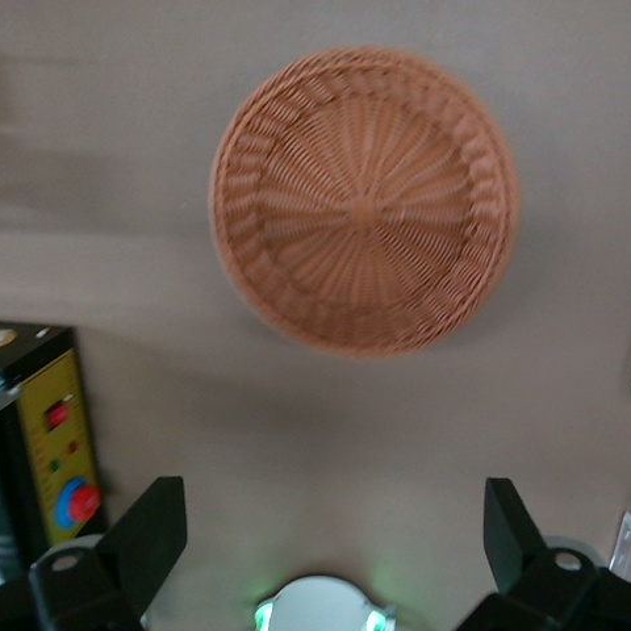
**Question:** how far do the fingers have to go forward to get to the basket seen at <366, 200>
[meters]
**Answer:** Roughly 0.381 m.

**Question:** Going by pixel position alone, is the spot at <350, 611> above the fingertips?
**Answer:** No.

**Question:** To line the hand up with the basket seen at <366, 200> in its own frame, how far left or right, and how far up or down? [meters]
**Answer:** Right 0.003 m, then up 0.115 m.

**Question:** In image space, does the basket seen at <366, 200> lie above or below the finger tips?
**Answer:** Above.

